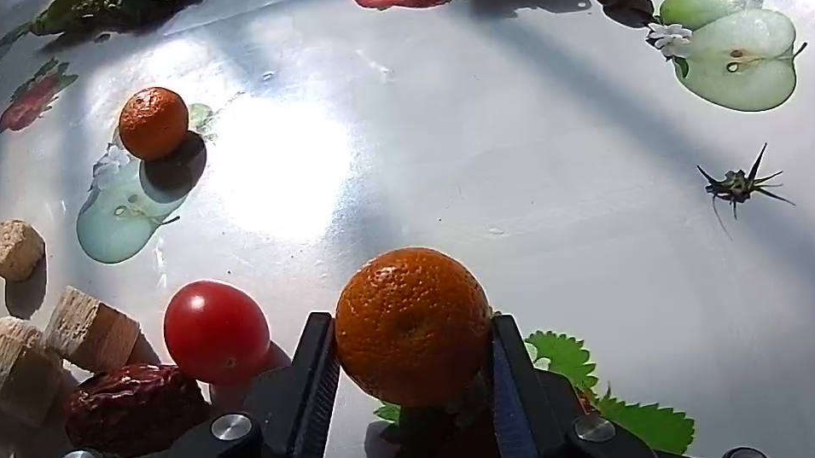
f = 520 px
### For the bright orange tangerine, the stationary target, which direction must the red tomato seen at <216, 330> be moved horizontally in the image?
right

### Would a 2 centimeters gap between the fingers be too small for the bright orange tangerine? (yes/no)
yes

